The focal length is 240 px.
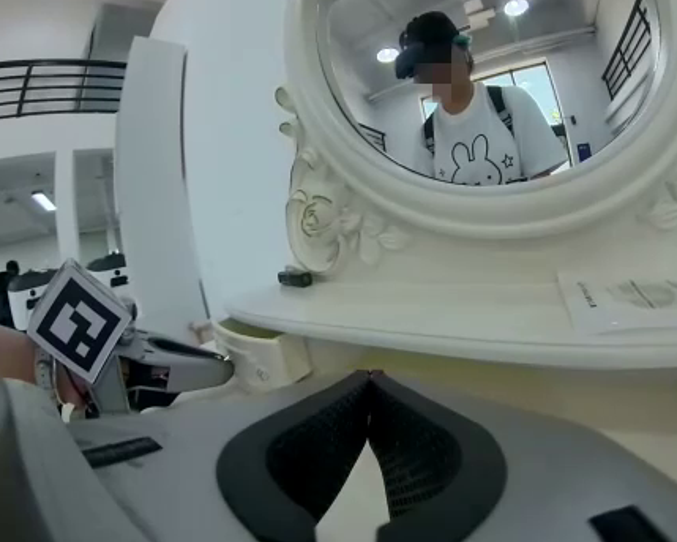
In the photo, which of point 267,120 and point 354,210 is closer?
point 354,210

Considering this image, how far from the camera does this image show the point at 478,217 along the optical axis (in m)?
0.19

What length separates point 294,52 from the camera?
0.924 ft

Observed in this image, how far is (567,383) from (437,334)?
0.15 meters

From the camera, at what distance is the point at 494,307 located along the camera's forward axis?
0.524 ft

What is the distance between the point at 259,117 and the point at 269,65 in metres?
0.11

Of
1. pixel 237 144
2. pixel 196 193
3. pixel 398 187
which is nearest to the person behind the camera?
pixel 398 187

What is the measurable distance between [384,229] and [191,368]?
25.2cm

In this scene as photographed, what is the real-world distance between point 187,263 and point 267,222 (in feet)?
2.02

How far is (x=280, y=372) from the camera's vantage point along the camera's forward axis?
23.6cm

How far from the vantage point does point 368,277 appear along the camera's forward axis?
30.9 cm

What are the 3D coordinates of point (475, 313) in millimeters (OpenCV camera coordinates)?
(101, 34, 159)

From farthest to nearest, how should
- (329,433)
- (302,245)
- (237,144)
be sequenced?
(237,144), (302,245), (329,433)

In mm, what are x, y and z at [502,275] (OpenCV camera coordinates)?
(157, 7, 197)

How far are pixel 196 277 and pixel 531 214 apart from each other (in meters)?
1.06

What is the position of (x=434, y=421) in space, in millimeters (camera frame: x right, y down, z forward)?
(30, 50, 68)

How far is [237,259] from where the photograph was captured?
63.0 cm

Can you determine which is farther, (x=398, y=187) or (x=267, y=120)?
(x=267, y=120)

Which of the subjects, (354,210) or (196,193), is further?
(196,193)

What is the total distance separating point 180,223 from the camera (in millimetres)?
857

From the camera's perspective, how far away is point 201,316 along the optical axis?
0.93 m

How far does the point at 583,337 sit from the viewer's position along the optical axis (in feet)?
0.28

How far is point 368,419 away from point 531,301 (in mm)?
151
